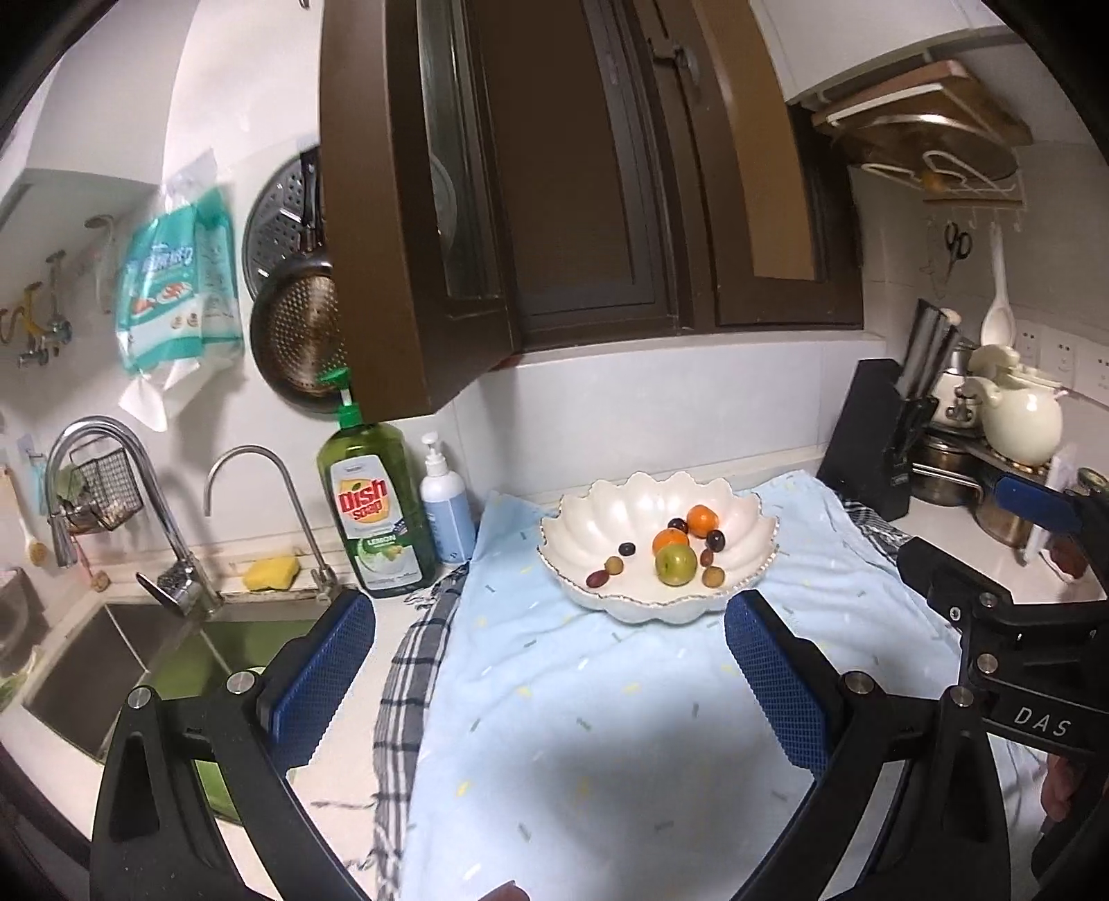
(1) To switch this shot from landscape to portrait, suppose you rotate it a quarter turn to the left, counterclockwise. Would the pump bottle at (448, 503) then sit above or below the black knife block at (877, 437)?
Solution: below
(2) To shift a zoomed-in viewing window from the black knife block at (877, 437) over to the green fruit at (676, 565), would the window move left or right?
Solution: left
